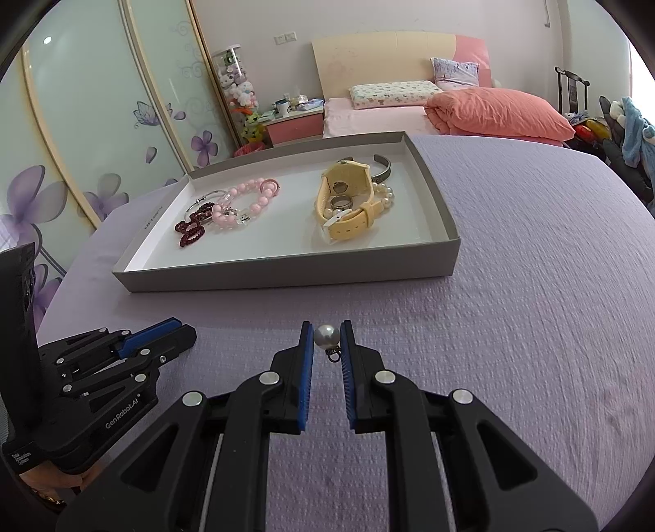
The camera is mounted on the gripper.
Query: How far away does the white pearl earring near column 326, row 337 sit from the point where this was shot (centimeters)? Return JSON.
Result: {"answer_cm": 11.7}
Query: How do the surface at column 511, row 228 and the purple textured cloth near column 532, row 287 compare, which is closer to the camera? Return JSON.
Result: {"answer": "purple textured cloth near column 532, row 287"}
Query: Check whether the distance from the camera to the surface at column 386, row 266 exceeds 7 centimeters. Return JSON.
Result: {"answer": true}
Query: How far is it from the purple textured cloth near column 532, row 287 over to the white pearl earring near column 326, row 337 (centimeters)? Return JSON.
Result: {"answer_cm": 15.6}
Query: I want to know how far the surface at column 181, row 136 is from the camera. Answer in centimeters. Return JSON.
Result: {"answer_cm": 130.8}
